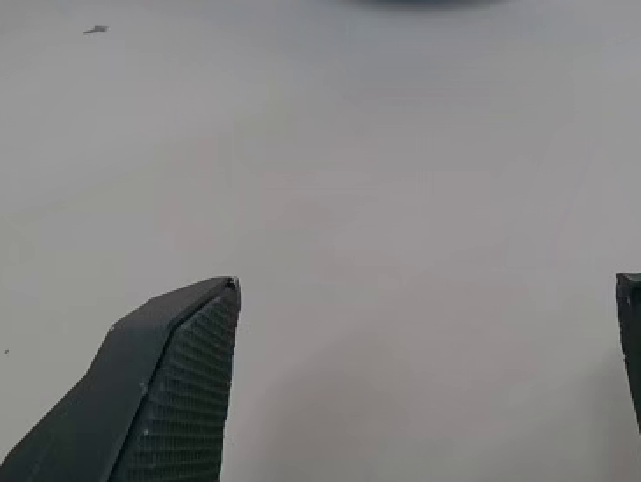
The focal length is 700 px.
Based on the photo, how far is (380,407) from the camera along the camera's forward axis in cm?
13.2

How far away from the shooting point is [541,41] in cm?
24.8

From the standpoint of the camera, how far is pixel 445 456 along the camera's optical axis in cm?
12.3

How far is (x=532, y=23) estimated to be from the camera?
0.258 m

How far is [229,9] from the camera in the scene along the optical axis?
28.4 centimetres

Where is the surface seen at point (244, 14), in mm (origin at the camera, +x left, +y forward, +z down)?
(30, 280, -91)

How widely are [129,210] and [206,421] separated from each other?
117mm

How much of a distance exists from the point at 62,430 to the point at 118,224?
128mm

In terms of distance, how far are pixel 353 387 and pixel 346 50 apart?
0.502ft

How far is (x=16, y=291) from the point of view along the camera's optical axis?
17.4cm

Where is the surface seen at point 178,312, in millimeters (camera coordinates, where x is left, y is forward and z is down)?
(17, 85, 9)

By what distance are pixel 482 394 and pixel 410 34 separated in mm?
165

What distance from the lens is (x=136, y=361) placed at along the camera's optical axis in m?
0.074

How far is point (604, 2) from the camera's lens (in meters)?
0.267

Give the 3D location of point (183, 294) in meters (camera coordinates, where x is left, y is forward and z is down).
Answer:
(0.018, 0.094, 0.007)

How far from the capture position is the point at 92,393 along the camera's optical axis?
0.230 feet

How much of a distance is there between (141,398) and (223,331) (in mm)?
30
